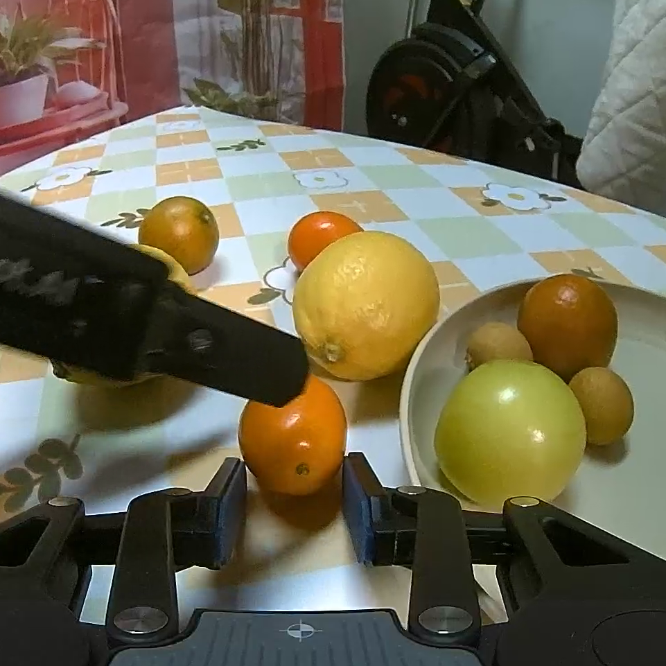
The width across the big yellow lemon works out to 5.8 cm.
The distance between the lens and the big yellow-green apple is 13.5 cm.
